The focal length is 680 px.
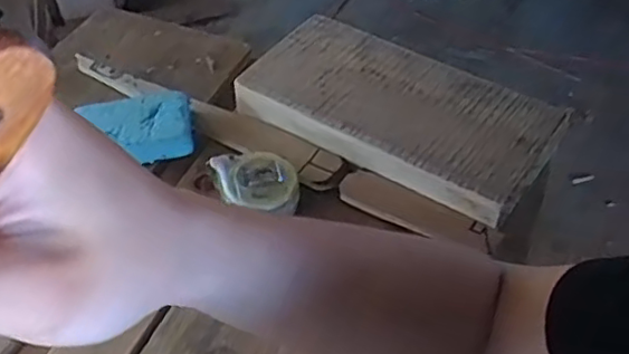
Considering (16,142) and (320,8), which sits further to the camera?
(320,8)

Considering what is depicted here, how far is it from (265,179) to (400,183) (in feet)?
0.36

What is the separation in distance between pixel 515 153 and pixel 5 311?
1.461 feet

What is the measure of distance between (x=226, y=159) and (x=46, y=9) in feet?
6.50

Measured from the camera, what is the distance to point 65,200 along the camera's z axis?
0.599ft

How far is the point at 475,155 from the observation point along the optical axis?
1.771 feet

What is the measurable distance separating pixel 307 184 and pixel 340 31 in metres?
0.17

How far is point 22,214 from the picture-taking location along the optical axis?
179 mm

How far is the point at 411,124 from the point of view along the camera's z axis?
56.5 centimetres

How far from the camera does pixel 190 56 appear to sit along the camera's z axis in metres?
0.70

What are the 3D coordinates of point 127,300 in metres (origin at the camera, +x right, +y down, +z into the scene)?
(-0.055, 0.037, 0.202)

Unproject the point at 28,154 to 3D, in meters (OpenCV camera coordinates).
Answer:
(-0.073, -0.006, 0.176)

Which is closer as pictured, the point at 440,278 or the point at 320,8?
the point at 440,278

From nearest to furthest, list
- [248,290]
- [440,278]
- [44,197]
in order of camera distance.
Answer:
[44,197]
[248,290]
[440,278]

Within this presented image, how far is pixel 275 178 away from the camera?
20.89 inches

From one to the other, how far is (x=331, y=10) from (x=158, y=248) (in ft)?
7.66

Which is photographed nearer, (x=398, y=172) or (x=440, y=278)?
(x=440, y=278)

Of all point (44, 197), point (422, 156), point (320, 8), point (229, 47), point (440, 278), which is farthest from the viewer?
point (320, 8)

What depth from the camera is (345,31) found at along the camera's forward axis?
651 millimetres

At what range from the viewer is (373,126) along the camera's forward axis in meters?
0.56

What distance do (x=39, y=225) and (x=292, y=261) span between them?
0.12m

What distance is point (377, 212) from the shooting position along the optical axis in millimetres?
545

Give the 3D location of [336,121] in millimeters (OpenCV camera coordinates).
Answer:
(19, -46, 560)
